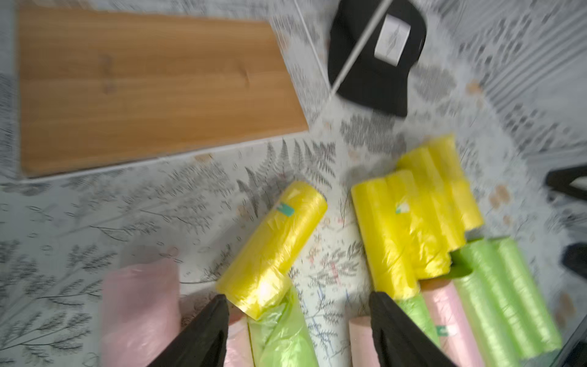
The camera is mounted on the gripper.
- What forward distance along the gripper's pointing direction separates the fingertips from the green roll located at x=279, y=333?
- 4.0 centimetres
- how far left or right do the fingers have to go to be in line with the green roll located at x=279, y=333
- 1.5 centimetres left
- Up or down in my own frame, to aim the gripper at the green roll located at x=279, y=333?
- down
